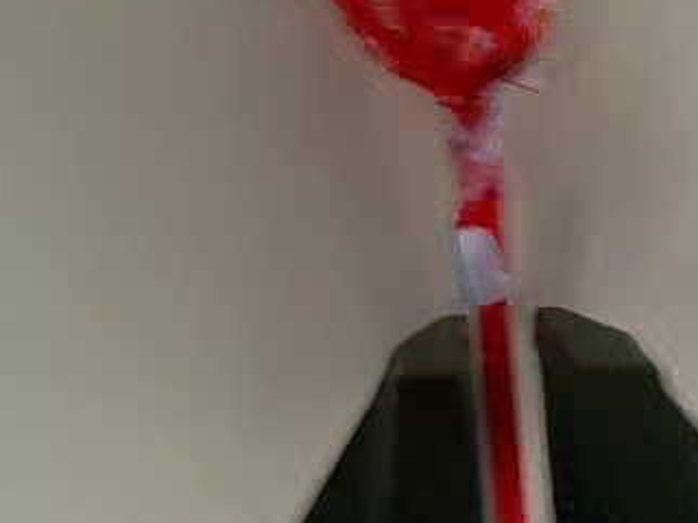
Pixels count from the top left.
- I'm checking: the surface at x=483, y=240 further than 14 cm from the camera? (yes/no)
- No.
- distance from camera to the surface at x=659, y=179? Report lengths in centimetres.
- Approx. 10.2 cm.
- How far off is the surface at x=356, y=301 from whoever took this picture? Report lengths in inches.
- Approx. 4.1 in.
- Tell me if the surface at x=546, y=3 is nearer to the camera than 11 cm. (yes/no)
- Yes.
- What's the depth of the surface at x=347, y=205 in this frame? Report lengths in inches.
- Approx. 4.1 in.
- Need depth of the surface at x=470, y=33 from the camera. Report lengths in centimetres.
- Approx. 8.6 cm.
